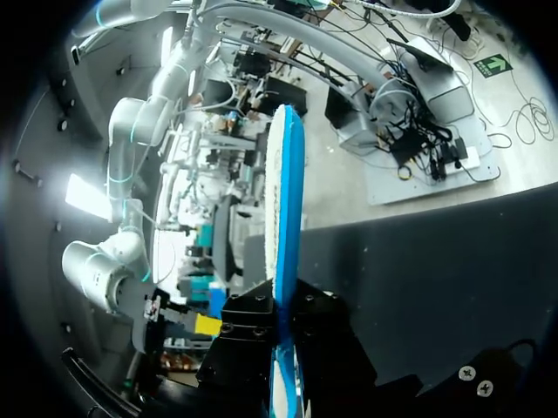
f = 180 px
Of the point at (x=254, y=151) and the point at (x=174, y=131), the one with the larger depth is the point at (x=254, y=151).
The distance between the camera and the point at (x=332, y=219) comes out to 1.41 meters.
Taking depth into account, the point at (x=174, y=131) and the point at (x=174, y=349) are 4.09 meters apart.
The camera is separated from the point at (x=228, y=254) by 1.35 meters.
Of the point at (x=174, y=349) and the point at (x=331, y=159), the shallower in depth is the point at (x=331, y=159).
